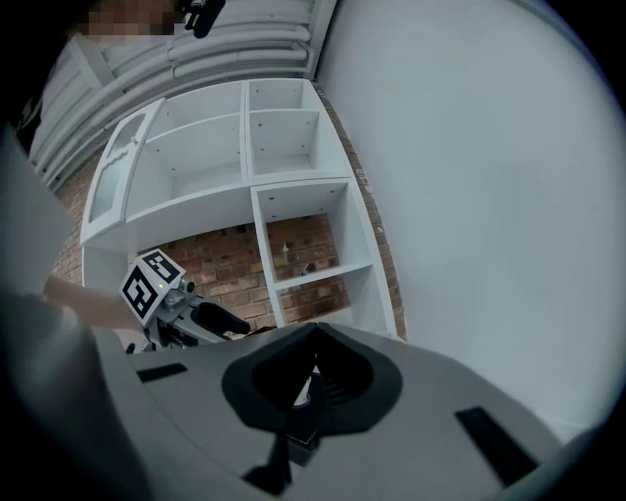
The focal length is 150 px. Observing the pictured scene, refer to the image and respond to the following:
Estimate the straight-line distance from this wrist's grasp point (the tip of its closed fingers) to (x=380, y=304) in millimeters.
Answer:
323

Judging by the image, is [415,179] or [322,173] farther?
[415,179]

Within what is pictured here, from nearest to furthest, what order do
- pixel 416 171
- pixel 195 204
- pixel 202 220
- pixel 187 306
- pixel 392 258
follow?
1. pixel 187 306
2. pixel 195 204
3. pixel 202 220
4. pixel 416 171
5. pixel 392 258

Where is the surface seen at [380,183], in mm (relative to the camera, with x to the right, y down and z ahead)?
(336, -351, 698)

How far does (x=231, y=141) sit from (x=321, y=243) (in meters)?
0.571

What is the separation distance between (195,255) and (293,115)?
0.684 metres

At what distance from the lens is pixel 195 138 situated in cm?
37.2

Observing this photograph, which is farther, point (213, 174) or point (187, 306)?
point (213, 174)

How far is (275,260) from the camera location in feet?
1.992

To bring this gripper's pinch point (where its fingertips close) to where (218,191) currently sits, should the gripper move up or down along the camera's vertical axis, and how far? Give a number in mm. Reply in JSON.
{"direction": "up", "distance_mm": 200}

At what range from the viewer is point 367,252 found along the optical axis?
0.384m

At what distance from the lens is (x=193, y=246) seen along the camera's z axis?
0.535m

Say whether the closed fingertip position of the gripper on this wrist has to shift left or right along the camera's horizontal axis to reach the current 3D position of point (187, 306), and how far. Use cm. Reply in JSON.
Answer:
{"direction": "left", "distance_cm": 18.2}

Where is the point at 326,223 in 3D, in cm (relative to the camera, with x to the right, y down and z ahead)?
(4.9, -12.7, 68.2)

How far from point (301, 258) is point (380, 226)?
0.460 meters

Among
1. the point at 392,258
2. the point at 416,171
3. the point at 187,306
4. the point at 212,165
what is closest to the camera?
the point at 187,306

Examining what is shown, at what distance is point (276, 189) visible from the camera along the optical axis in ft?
1.155

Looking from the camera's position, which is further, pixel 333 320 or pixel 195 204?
pixel 333 320

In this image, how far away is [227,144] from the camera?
462mm

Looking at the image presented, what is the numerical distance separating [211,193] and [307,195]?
10.25 inches

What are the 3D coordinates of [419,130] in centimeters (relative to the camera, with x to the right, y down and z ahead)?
(38.3, -44.5, 38.8)

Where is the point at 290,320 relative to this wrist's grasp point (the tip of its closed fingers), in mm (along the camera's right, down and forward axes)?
(-100, 238, 471)

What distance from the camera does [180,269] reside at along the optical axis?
187mm

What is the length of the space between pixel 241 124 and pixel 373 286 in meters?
0.642

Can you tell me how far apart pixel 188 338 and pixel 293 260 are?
0.494 m

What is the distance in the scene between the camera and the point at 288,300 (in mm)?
590

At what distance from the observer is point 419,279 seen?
589 mm
